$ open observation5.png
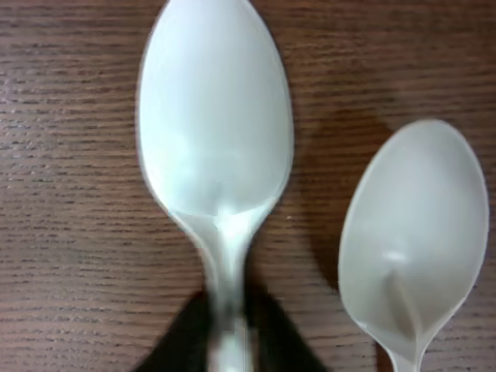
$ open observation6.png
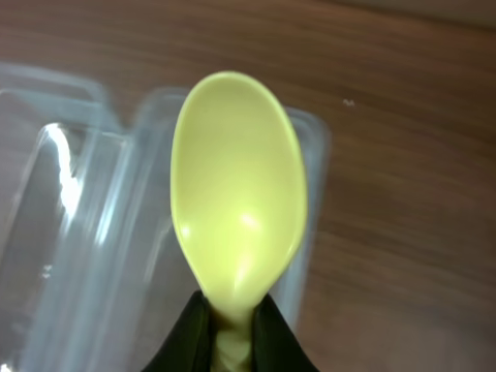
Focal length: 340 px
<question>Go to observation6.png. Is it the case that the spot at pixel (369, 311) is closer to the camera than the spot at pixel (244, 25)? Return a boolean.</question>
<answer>True</answer>
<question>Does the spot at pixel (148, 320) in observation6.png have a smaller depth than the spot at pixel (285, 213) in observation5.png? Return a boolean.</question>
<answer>False</answer>
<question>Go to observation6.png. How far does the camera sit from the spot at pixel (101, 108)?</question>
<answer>~13.4in</answer>
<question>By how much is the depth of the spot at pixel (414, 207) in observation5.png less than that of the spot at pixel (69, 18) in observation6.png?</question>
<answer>10.7in</answer>
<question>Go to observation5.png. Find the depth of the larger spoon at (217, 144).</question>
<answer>~3.3in</answer>
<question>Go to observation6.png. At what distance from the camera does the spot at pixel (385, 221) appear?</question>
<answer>~12.2in</answer>
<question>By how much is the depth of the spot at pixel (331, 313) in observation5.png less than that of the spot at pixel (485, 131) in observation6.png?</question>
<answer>8.7in</answer>
